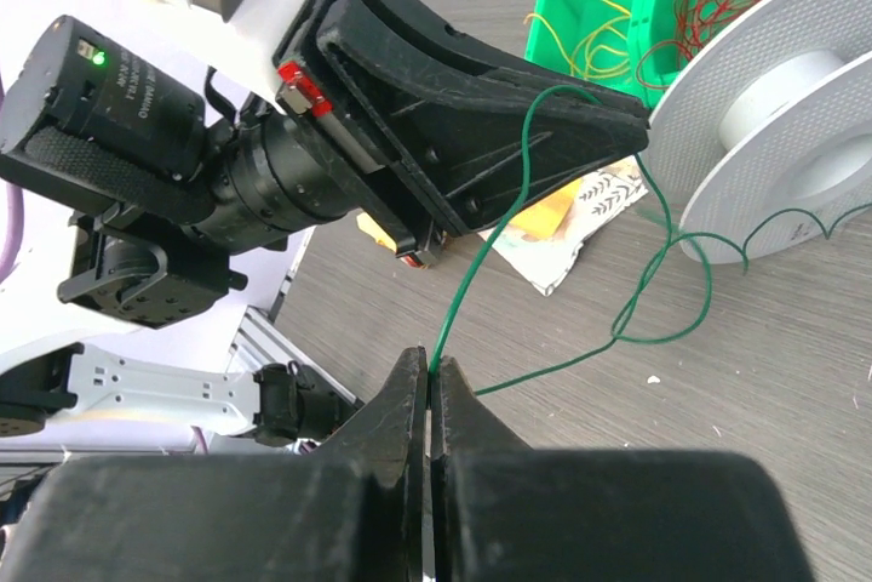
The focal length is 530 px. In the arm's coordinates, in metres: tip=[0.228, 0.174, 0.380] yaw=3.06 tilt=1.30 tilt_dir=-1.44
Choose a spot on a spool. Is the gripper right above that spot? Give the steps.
Spool: at (835, 148)
Going straight down, the gripper lands at: (718, 444)
Gap right in the picture: about 0.119 m
Gap up in the picture: about 0.160 m
Picture right, in the arm's axes = (cos(yaw), sin(yaw)) = (cos(3.06), sin(3.06)) = (-0.997, 0.082)
Picture up, in the arm's axes = (-sin(yaw), cos(yaw)) = (-0.082, -0.997)
Move = gap right * picture right + gap up * picture up = 0.119 * (-0.997, 0.082) + 0.160 * (-0.082, -0.997) = (-0.132, -0.150) m
New position = tip + move = (0.228, 0.174) + (-0.132, -0.150) = (0.096, 0.024) m
Distance to move = sqrt((-0.132)^2 + (-0.150)^2) = 0.200 m
Lined up (within 0.02 m)? 0.200 >= 0.02, so no
